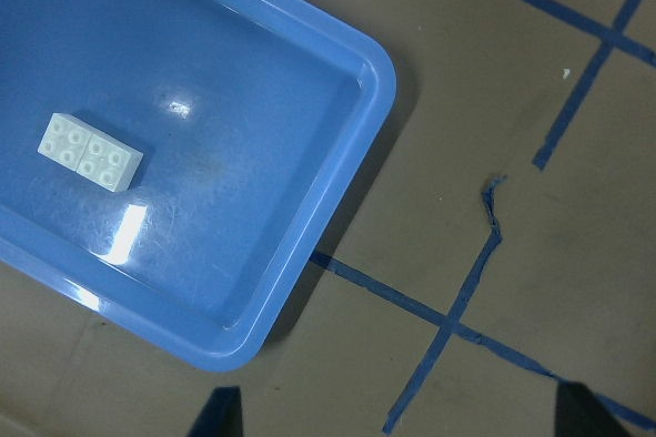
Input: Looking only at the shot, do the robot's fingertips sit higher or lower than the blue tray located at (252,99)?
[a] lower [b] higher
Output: a
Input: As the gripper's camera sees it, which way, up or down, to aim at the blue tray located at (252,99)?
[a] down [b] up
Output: b
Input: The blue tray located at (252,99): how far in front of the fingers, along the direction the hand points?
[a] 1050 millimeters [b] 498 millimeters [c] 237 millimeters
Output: c
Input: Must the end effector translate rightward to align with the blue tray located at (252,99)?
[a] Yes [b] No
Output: b
